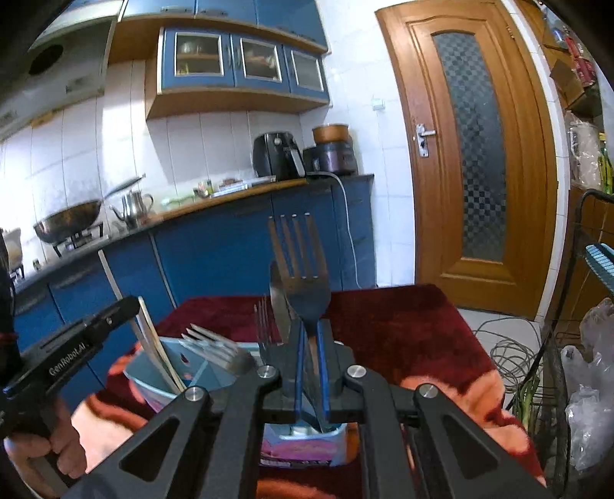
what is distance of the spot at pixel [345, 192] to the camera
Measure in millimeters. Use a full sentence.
Relative to the camera, the spot at pixel [345, 192] sits at a depth of 1165 millimeters.
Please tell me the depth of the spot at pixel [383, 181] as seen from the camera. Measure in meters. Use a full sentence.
The spot at pixel [383, 181] is at a depth of 1.323 meters.
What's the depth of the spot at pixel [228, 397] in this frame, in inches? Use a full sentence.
Seen from the camera, the spot at pixel [228, 397] lies at a depth of 2.5 inches.
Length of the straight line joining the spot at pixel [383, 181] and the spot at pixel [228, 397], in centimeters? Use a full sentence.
The actual distance between the spot at pixel [383, 181] and the spot at pixel [228, 397] is close to 146.1 centimeters.
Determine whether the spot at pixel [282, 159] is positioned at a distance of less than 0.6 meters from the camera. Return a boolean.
false
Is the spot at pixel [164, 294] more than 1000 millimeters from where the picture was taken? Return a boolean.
false
